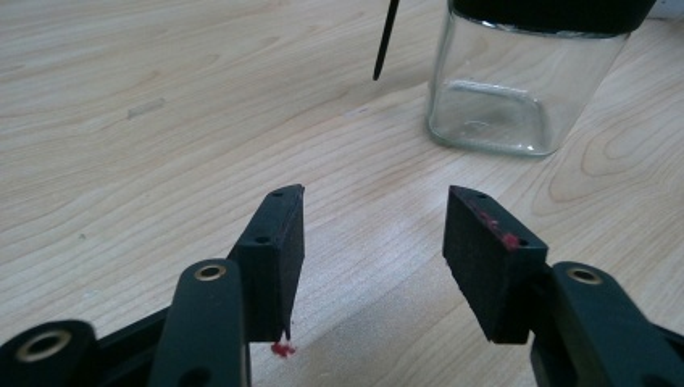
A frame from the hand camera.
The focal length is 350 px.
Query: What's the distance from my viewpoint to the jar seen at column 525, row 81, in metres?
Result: 0.154
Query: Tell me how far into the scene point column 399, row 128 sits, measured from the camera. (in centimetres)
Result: 20.1
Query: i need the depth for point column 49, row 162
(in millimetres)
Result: 179
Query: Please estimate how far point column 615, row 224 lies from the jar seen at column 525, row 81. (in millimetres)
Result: 77
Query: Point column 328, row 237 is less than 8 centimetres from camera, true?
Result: no
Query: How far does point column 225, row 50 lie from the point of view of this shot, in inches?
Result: 10.2
